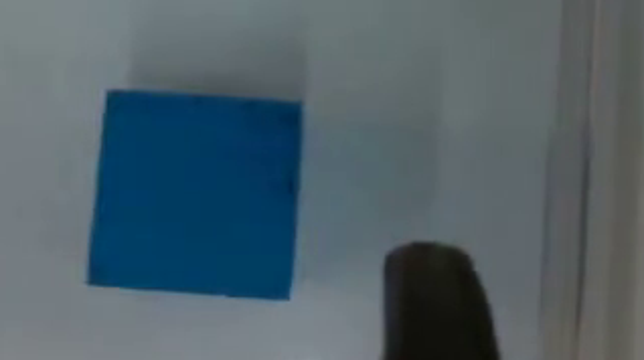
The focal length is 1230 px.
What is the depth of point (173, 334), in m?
0.346
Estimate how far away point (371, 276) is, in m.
0.346
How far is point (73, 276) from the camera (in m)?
0.352
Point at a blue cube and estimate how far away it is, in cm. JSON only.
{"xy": [197, 181], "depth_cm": 30.6}
